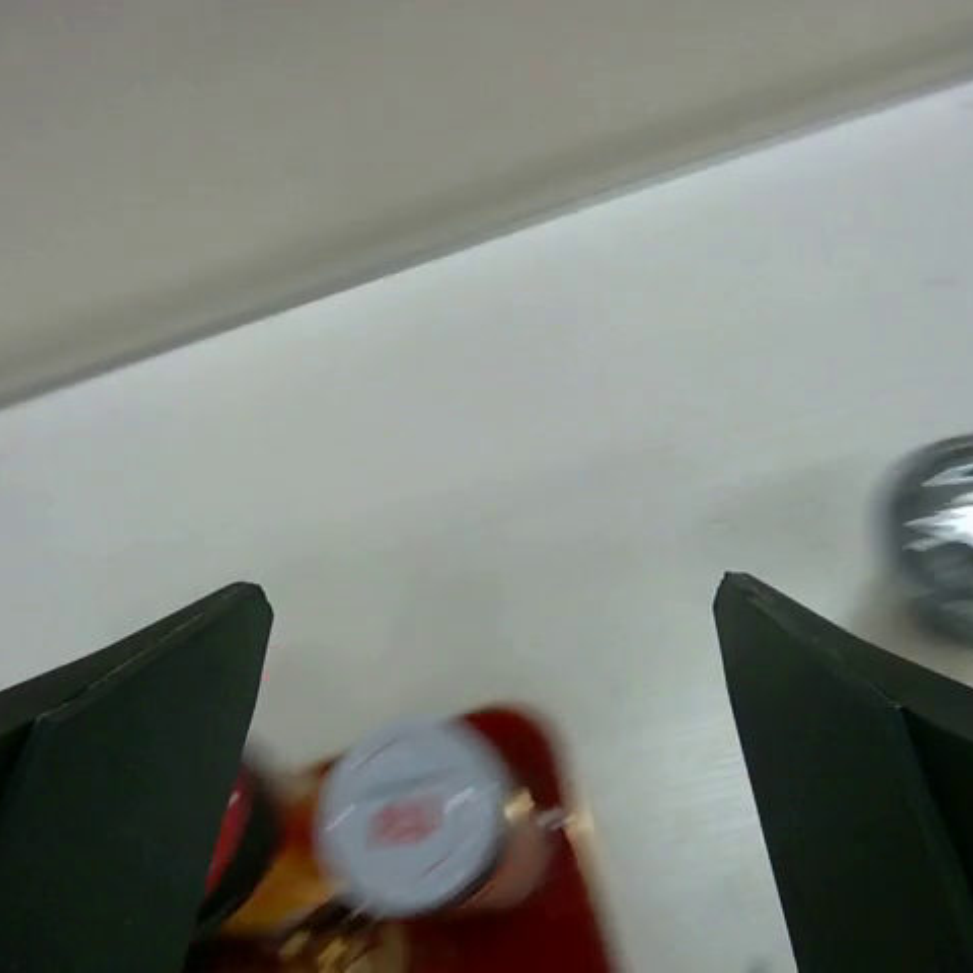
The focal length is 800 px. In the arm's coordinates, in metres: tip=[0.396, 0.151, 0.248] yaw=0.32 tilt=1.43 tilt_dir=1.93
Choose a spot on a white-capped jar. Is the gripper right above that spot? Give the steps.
White-capped jar: at (424, 819)
Going straight down, the gripper lands at: (658, 811)
Gap right in the image ≈ -0.064 m
Gap up in the image ≈ -0.015 m
Image right, in the arm's axes = (cos(yaw), sin(yaw)) = (cos(0.32), sin(0.32)) = (0.949, 0.315)
Image up, in the arm's axes = (-sin(yaw), cos(yaw)) = (-0.315, 0.949)
Move = gap right · image right + gap up · image up = -0.064 · (0.949, 0.315) + (-0.015) · (-0.315, 0.949) = (-0.056, -0.034) m
Goal = tip + move = (0.396, 0.151) + (-0.056, -0.034) = (0.340, 0.117) m
Distance to move = √((-0.056)² + (-0.034)²) = 0.066 m
Lined up (within 0.02 m)? 0.066 ≥ 0.02, so no
